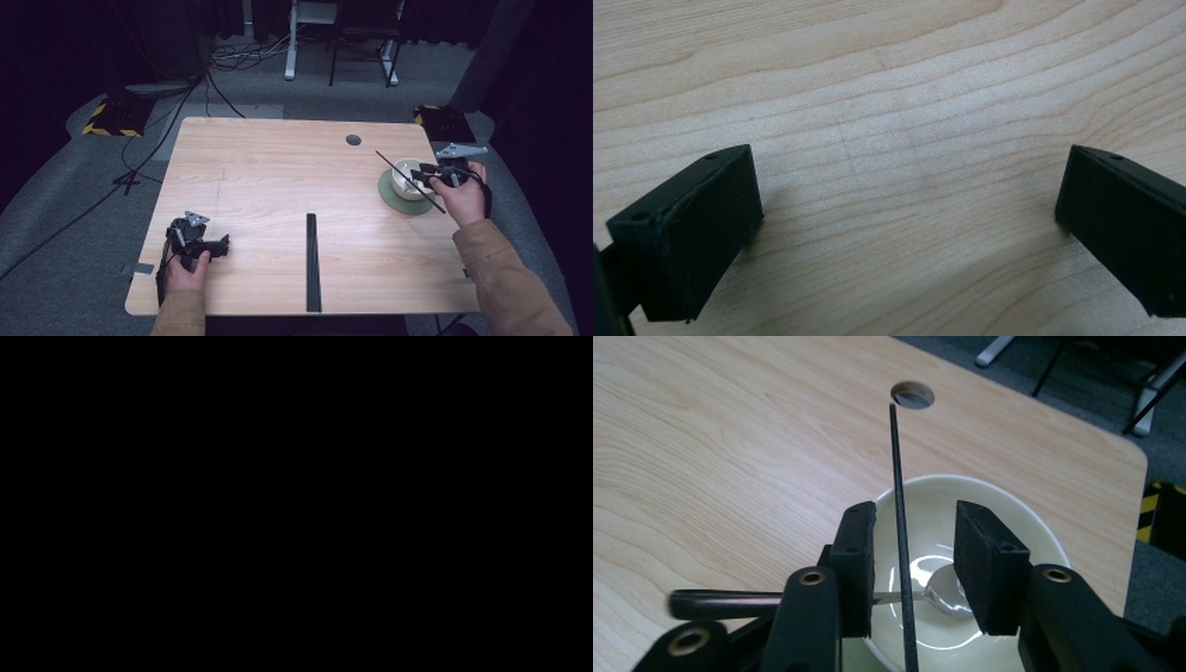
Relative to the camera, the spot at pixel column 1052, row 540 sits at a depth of 17.0 centimetres.
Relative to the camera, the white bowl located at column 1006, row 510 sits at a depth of 18.8 centimetres.
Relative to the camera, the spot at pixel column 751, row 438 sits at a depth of 28.2 centimetres.
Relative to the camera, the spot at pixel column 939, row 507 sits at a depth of 19.9 centimetres.
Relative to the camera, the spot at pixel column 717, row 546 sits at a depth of 22.3 centimetres.
